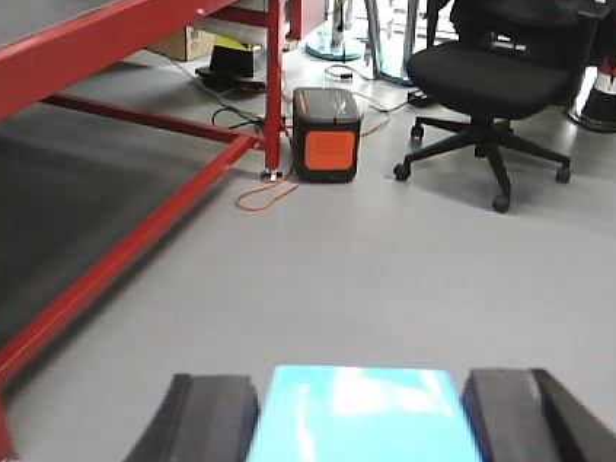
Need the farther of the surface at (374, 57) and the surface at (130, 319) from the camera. The surface at (374, 57)
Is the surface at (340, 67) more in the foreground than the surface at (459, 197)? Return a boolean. False
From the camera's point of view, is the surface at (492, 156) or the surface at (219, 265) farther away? The surface at (492, 156)
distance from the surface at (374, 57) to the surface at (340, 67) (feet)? ~0.8 ft
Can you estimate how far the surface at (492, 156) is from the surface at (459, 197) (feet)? ~0.6 ft
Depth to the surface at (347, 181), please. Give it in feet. ~8.2 ft
